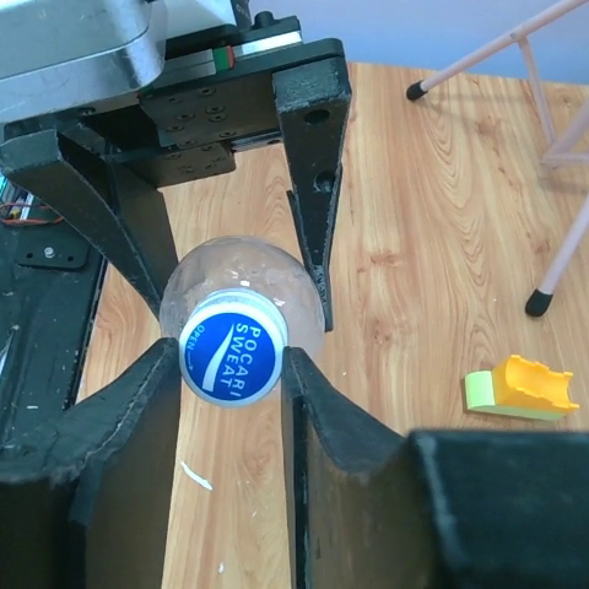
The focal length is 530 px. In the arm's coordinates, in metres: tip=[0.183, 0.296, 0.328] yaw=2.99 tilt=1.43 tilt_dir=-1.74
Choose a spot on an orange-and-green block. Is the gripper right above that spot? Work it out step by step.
Orange-and-green block: at (523, 389)
Where the gripper would land: (231, 355)
Error right in the picture ≈ 0.250 m
Error up in the picture ≈ 0.090 m (measured parallel to the ground, though from here the point appears below the landing spot)
Picture right, in the arm's axes = (cos(yaw), sin(yaw)) = (cos(2.99), sin(2.99)) = (-0.989, 0.151)
Picture up, in the arm's axes = (-sin(yaw), cos(yaw)) = (-0.151, -0.989)
Move = error right × picture right + error up × picture up = 0.250 × (-0.989, 0.151) + 0.090 × (-0.151, -0.989) = (-0.261, -0.051) m
New position = tip + move = (0.183, 0.296) + (-0.261, -0.051) = (-0.078, 0.245) m
Distance to move = √((-0.261)² + (-0.051)²) = 0.266 m
Lined up (within 0.02 m)? 0.266 ≥ 0.02, so no
